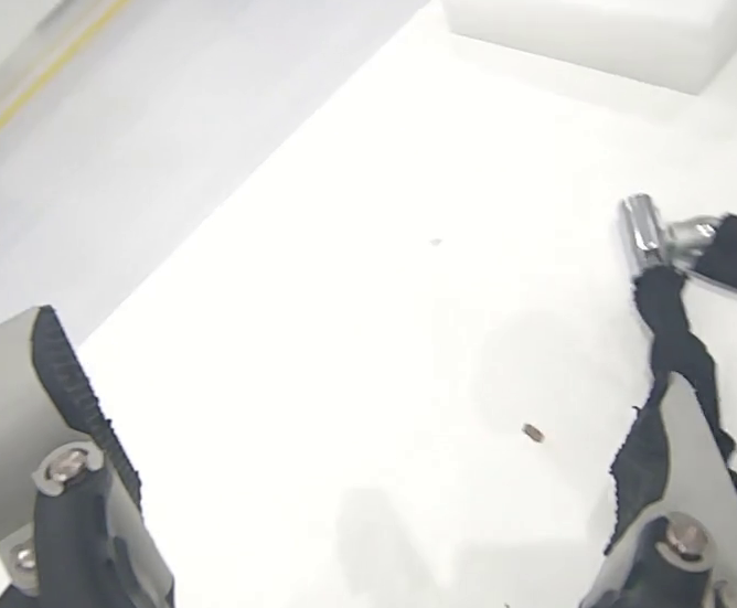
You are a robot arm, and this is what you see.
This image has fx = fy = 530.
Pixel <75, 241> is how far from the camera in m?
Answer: 1.6 meters
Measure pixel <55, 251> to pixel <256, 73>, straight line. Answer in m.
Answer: 0.9 meters
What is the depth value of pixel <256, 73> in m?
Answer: 1.7 meters
